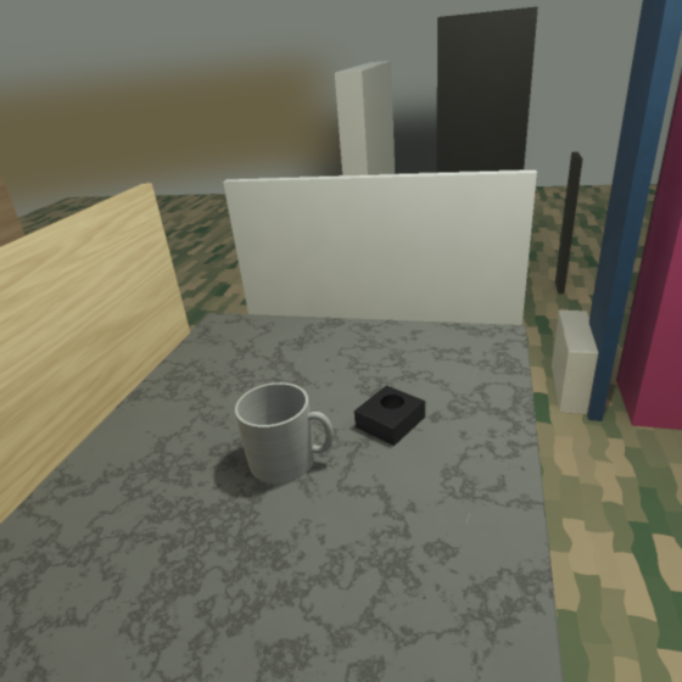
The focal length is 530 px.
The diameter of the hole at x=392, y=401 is 3 centimetres.
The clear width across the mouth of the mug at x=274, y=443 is 9 centimetres.
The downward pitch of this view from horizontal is 30 deg.
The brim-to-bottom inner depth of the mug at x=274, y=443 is 9 centimetres.
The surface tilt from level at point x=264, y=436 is 90 deg.
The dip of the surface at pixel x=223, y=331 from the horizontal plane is 0 deg.
